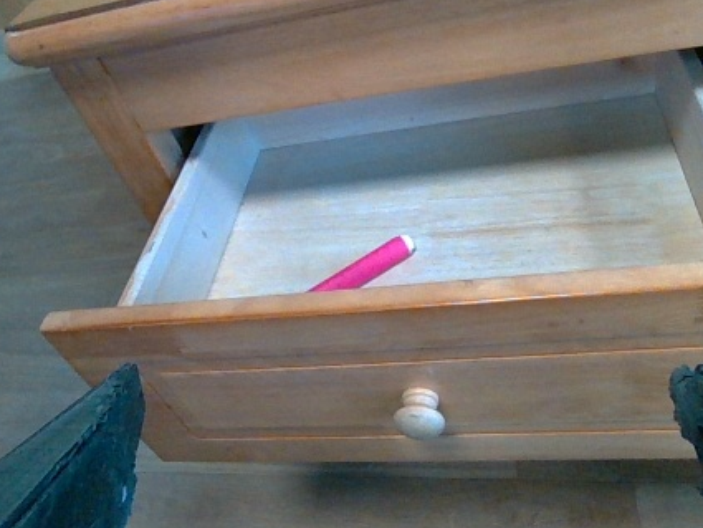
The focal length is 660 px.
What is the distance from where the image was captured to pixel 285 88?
409mm

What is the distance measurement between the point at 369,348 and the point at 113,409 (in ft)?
0.75

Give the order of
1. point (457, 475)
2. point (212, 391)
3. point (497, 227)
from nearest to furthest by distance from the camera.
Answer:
point (212, 391) < point (497, 227) < point (457, 475)

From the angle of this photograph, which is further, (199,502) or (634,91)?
(199,502)

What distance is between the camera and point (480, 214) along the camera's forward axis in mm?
463

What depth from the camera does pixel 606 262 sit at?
0.41 metres

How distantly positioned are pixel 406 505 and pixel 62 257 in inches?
29.39

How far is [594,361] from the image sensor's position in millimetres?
297

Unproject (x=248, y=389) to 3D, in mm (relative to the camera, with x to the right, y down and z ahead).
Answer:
(-54, 66, 353)

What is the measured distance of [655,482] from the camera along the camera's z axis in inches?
23.84

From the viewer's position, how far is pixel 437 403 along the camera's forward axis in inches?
13.09

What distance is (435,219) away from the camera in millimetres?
473

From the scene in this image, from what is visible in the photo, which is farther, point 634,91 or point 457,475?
point 457,475

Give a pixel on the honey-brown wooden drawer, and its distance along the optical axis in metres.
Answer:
[445, 393], 0.329 metres

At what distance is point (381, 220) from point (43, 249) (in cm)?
85.4

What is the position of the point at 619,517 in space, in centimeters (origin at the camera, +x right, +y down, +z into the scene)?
(23.8, 22.5, 59.4)

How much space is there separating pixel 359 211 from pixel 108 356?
0.22m

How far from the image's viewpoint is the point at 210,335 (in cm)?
32.2

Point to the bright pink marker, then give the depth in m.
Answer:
(363,262), 0.449 m
